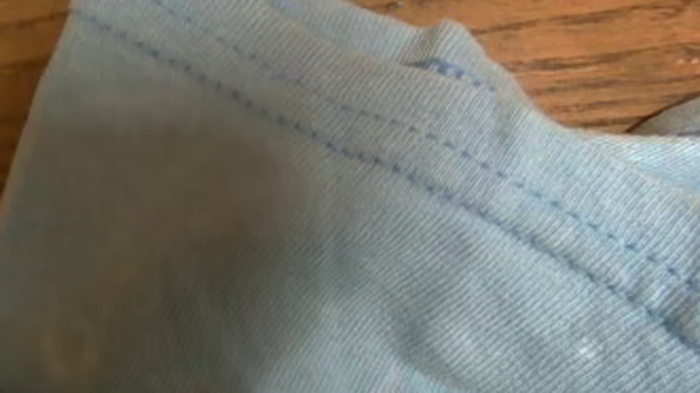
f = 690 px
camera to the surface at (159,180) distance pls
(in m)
0.094
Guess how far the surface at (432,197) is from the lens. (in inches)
3.6
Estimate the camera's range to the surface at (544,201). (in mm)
90
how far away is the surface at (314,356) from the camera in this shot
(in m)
0.095
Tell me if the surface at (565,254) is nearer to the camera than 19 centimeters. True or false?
true
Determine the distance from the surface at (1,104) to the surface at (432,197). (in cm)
6.4
